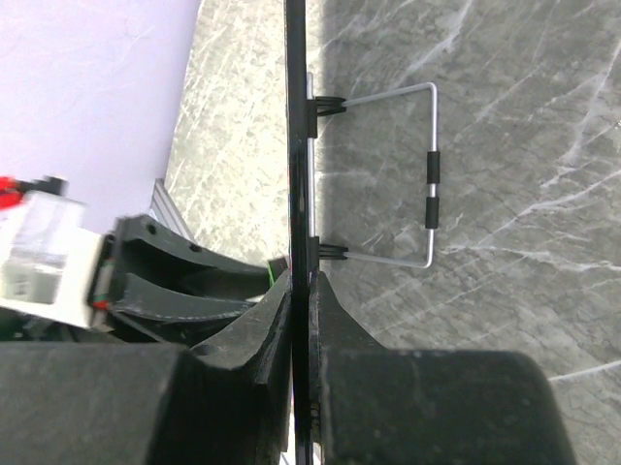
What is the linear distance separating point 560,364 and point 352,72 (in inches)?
11.84

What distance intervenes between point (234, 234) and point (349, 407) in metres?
0.554

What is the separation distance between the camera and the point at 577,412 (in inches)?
9.68

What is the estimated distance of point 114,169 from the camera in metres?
0.732

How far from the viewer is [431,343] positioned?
326mm

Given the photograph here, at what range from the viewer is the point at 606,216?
22.7 cm

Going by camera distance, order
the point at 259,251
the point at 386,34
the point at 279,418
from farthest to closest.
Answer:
the point at 259,251 → the point at 386,34 → the point at 279,418

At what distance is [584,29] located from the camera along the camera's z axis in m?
0.229

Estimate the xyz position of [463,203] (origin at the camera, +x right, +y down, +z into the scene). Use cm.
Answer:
(11.3, -2.1, 29.6)

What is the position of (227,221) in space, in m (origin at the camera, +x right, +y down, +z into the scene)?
(-0.138, -0.014, 0.583)

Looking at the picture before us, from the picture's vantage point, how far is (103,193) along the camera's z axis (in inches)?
29.60

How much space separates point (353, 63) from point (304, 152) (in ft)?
0.962

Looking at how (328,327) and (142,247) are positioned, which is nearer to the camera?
(328,327)

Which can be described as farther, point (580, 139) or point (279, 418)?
point (580, 139)

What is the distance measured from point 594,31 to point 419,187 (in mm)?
151

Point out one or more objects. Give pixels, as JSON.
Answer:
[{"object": "wire stand", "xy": [431, 183]}]

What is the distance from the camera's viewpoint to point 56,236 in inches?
7.07

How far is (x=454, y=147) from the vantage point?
297 millimetres
